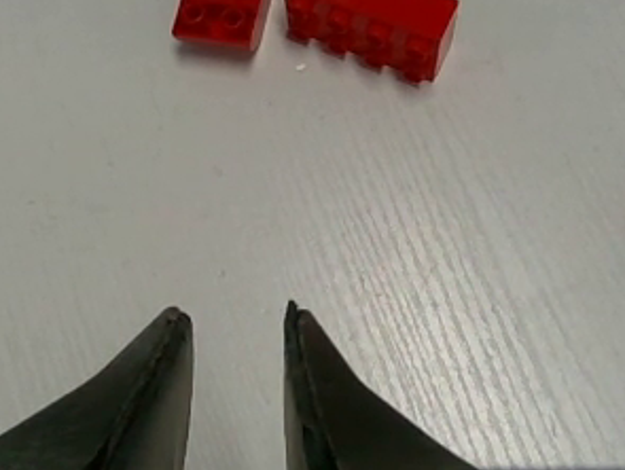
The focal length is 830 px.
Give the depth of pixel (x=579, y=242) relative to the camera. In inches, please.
12.1
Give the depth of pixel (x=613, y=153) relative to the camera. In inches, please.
12.5
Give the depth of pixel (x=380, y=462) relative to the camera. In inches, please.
3.3
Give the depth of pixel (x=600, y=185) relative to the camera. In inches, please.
12.4
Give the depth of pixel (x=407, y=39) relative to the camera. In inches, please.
12.2
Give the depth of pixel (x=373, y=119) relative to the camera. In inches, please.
12.9
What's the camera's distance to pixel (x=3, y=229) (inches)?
12.6
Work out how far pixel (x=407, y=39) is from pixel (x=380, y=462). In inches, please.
9.8
